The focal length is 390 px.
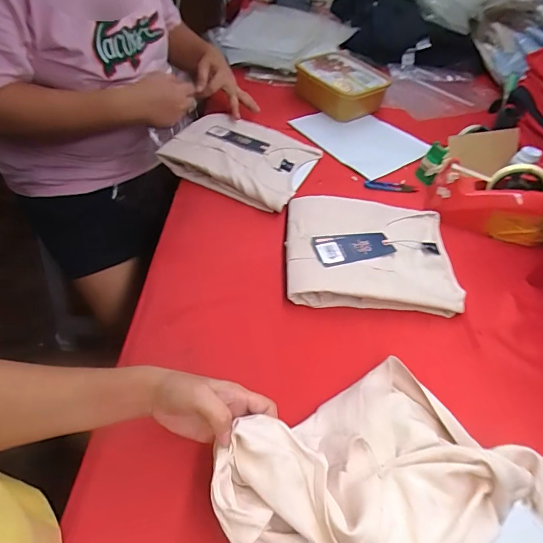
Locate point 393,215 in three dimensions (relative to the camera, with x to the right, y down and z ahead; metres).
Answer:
(0.204, -0.093, 0.651)

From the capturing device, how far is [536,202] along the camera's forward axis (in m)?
0.622

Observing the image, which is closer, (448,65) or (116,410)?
(116,410)

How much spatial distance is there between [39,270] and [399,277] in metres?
1.338

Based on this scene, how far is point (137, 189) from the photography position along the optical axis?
872mm

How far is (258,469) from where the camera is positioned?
1.096ft

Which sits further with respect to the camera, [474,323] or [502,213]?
[502,213]

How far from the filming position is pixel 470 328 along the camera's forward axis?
0.548 meters

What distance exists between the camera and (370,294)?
533mm

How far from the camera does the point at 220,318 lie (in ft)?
1.751

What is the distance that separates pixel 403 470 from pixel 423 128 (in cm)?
82.9

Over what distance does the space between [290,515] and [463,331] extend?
1.158 ft

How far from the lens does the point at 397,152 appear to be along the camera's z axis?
852 millimetres

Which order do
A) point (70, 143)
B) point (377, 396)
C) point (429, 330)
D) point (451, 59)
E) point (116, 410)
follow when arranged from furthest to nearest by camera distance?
point (451, 59), point (70, 143), point (429, 330), point (377, 396), point (116, 410)

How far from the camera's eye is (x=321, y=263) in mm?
557

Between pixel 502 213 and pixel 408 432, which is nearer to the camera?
pixel 408 432

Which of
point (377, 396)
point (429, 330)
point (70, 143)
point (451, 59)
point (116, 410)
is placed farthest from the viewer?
point (451, 59)

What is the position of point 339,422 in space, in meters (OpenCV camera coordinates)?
(0.071, 0.159, 0.410)

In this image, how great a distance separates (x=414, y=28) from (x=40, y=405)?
139.6 centimetres

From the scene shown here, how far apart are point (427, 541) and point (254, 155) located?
0.624m

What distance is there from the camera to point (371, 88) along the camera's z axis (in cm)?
88.6

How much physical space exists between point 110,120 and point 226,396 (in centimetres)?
59.5

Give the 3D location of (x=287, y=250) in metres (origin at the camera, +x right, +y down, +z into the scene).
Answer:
(0.024, -0.031, 0.585)
